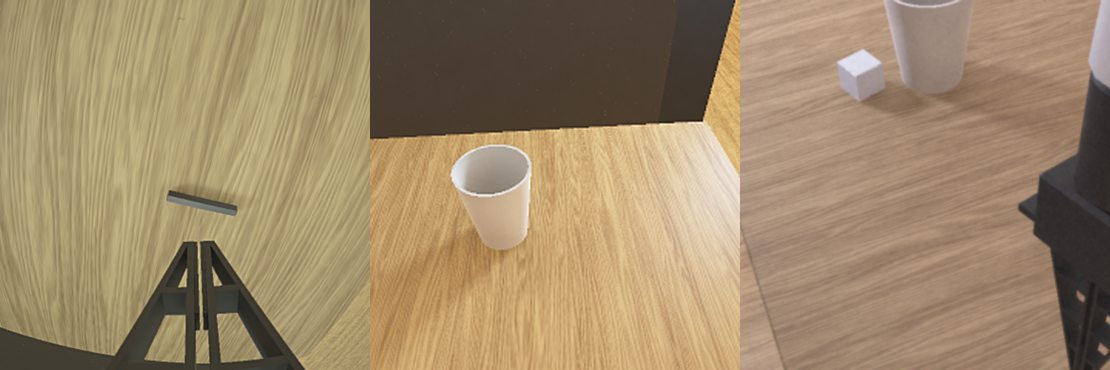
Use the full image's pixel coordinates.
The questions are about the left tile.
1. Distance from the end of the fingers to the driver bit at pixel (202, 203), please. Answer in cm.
3.8
